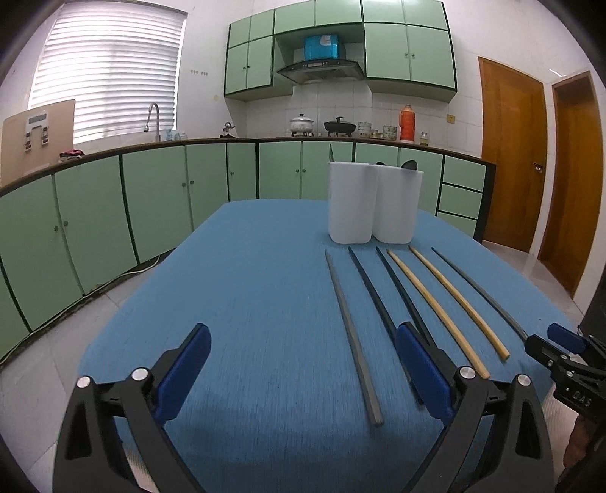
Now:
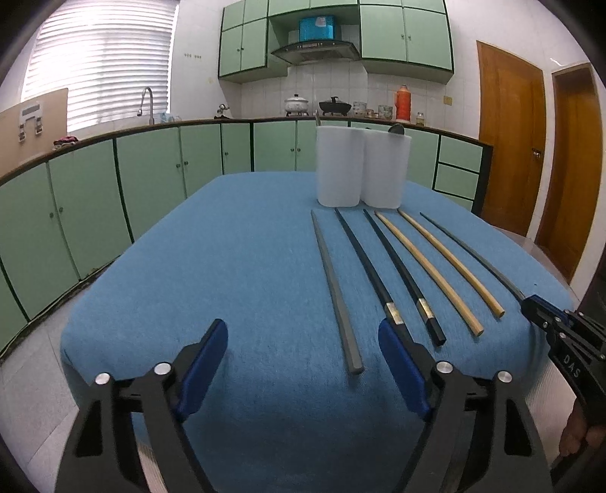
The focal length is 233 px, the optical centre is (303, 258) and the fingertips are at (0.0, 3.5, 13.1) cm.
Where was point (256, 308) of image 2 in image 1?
[275, 361]
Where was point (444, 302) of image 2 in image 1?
[455, 349]
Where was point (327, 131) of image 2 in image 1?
[341, 167]
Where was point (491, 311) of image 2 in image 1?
[498, 355]
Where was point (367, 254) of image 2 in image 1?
[384, 303]
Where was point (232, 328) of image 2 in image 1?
[255, 383]
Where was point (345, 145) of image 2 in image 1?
[358, 182]
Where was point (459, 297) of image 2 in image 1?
[468, 343]
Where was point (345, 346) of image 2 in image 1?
[366, 401]
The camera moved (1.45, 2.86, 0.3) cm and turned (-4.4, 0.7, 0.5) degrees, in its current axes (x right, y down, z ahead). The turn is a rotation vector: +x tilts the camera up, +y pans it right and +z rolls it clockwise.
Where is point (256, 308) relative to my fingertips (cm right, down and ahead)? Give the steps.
Same point in image 1: (275, 361)
Lens distortion: too large to triangulate
Estimated depth ~ 15.4 cm
Right of the camera = (x - centre x) * depth / focal length = (256 - 303) * 15.4 / 233 = -3.1 cm
Down from the camera = (y - centre y) * depth / focal length = (308 - 258) * 15.4 / 233 = 3.3 cm
Offset = (right, down, depth) - fingertips = (-3.1, 3.3, 15.4) - (0.0, 3.5, 13.1) = (-3.1, -0.2, 2.3) cm
Would the fingertips close on that exact spot? no
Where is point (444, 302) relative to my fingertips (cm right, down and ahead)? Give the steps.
Same point in image 1: (455, 349)
Lens distortion: too large to triangulate
Estimated depth ~ 16.0 cm
Right of the camera ~ 11.3 cm
Down from the camera ~ 3.5 cm
Offset = (right, down, depth) - fingertips = (11.3, 3.5, 16.0) - (0.0, 3.5, 13.1) = (11.3, 0.0, 2.9) cm
Would the fingertips close on that exact spot? no
